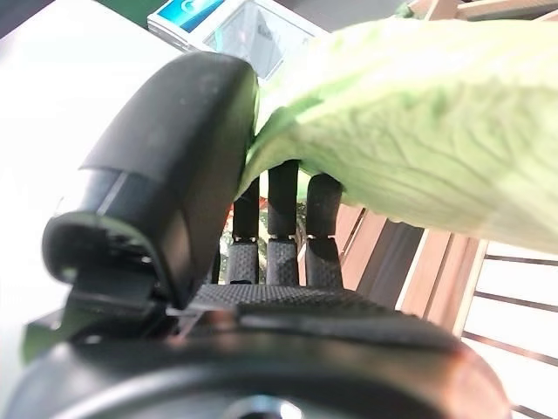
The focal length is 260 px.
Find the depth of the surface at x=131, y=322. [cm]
Approx. 5.1cm.

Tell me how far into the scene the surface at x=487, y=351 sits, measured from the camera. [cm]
Approx. 38.8cm.

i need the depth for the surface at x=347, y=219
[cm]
Approx. 38.7cm.

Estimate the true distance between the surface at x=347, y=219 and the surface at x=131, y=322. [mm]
Approx. 372mm.

